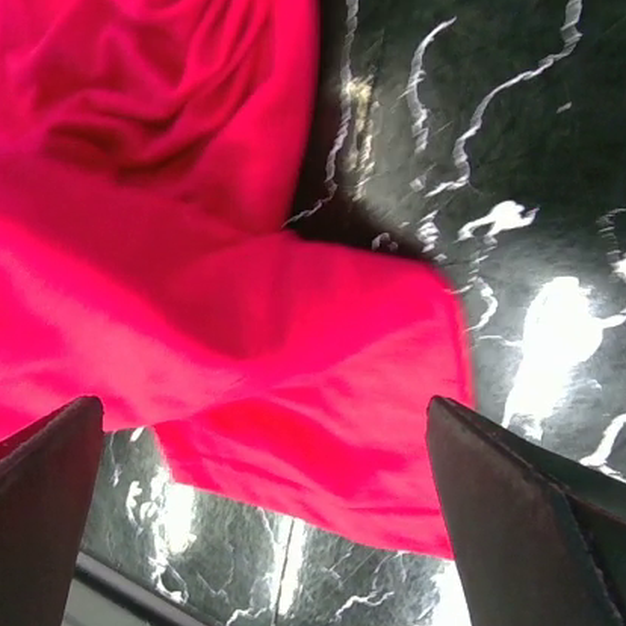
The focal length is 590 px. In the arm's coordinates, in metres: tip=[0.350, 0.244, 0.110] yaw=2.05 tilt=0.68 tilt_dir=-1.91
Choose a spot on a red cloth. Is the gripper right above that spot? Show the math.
Red cloth: at (334, 354)
Spot straight below the gripper: (368, 314)
Gap right in the picture ≈ -0.010 m
Gap up in the picture ≈ -0.015 m
Picture right, in the arm's axes = (cos(yaw), sin(yaw)) = (cos(2.05), sin(2.05)) = (-0.461, 0.887)
Picture up, in the arm's axes = (-sin(yaw), cos(yaw)) = (-0.887, -0.461)
Move = gap right × picture right + gap up × picture up = -0.010 × (-0.461, 0.887) + (-0.015) × (-0.887, -0.461) = (0.018, -0.002) m
New position = tip + move = (0.350, 0.244) + (0.018, -0.002) = (0.368, 0.242) m
Distance to move = √(0.018² + (-0.002)²) = 0.018 m
Lined up (within 0.02 m)? 0.018 < 0.02, so yes
